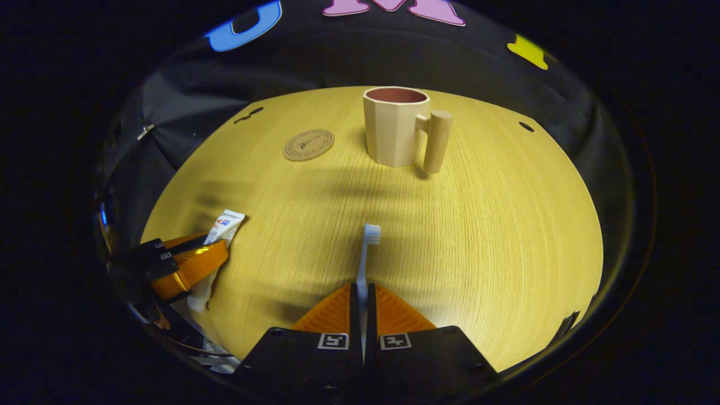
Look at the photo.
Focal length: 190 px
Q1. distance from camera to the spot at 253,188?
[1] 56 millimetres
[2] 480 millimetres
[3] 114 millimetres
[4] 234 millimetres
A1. [4] 234 millimetres

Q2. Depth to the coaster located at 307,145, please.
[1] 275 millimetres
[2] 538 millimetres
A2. [1] 275 millimetres

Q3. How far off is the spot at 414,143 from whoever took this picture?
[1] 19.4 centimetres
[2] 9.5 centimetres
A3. [1] 19.4 centimetres

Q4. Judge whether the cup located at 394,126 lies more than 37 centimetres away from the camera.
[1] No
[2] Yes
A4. [1] No

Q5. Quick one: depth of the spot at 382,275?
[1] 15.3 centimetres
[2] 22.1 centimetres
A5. [1] 15.3 centimetres

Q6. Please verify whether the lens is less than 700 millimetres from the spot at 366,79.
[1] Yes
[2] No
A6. [1] Yes

